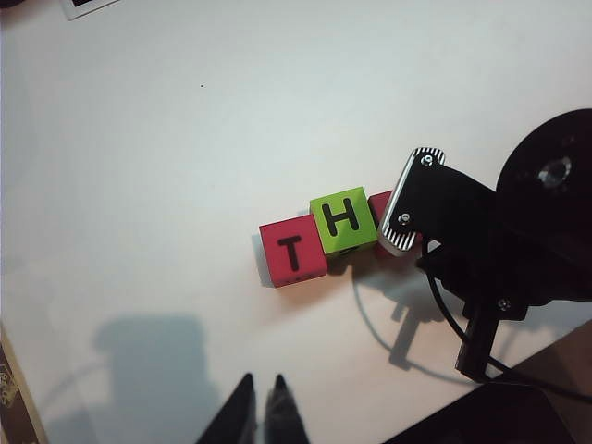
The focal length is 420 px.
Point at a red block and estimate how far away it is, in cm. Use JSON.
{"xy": [292, 247], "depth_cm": 36.7}
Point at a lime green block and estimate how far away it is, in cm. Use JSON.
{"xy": [346, 227], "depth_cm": 37.1}
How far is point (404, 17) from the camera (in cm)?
48.5
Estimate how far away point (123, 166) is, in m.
0.441
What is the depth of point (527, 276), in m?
0.259
